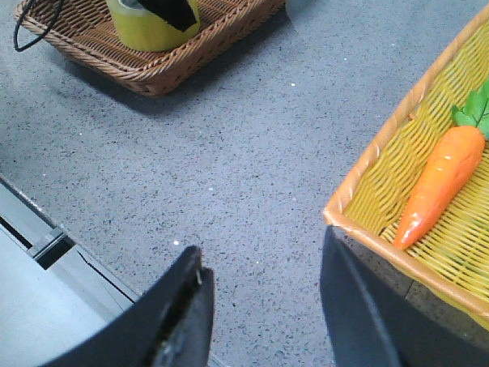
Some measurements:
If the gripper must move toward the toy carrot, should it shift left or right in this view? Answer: right
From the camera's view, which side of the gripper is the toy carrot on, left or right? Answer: right
